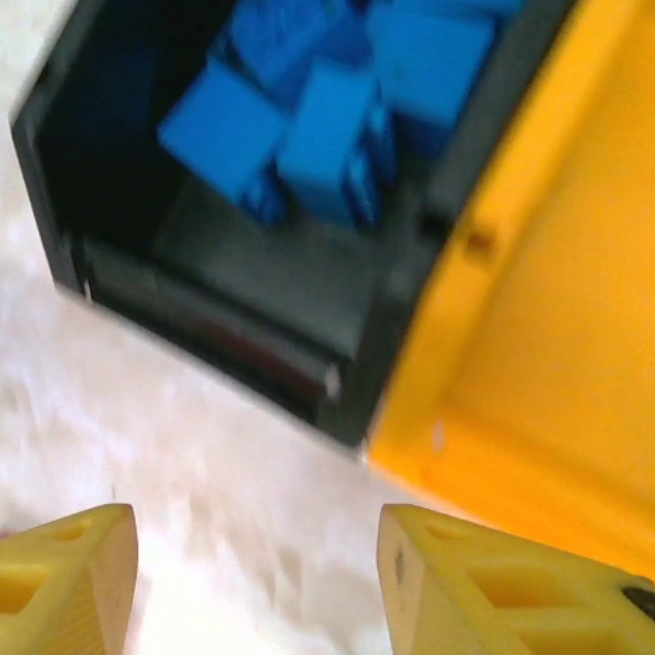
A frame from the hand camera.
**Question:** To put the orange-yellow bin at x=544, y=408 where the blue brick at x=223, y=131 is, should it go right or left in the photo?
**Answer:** left

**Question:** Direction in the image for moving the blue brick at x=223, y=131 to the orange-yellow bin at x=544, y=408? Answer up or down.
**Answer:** down

